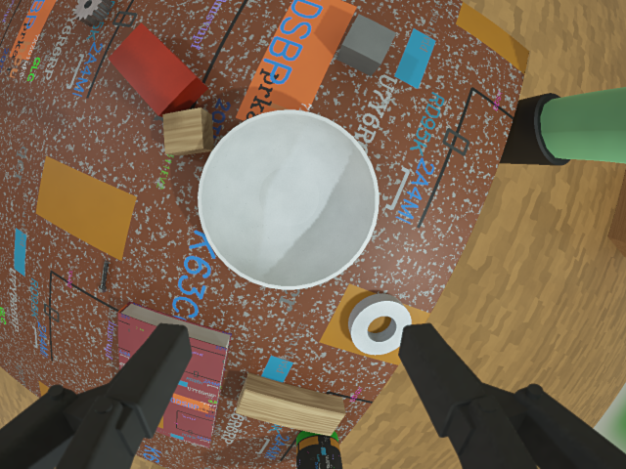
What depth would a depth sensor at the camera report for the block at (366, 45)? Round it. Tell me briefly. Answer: 0.22 metres.
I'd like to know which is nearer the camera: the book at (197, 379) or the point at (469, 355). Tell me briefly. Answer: I'd say the book at (197, 379).
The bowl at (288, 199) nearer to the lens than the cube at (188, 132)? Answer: No
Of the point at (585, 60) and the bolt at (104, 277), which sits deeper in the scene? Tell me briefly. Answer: The point at (585, 60) is deeper.
